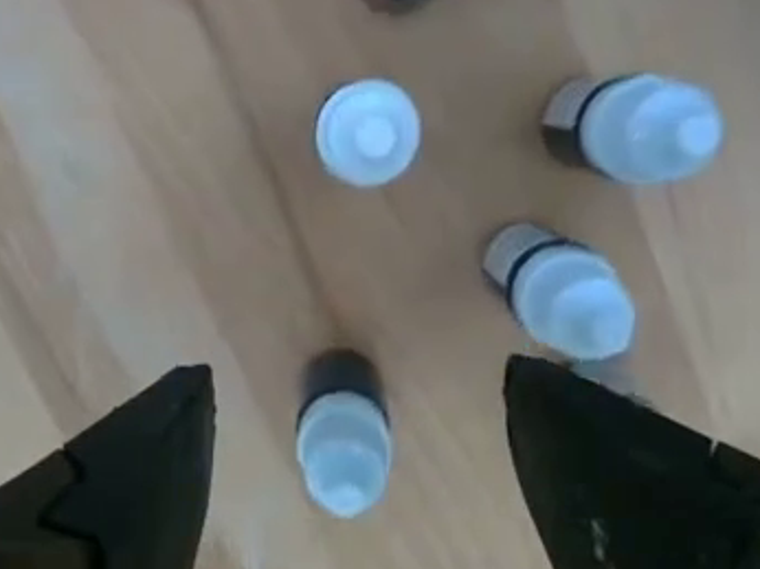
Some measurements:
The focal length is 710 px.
How much lateral travel brings the tool tip in line with the white cap at pixel (367,117)? [millimeters] Roughly is fine.
2mm to the right.
My hand camera: how far up or down to the white cap at pixel (367,117) from my aim? [millimeters] Roughly is fine.
38mm up.
What's the approach-axis offset to the white cap at pixel (367,117) from the fingertips? [millimeters] Roughly is fine.
About 12mm.
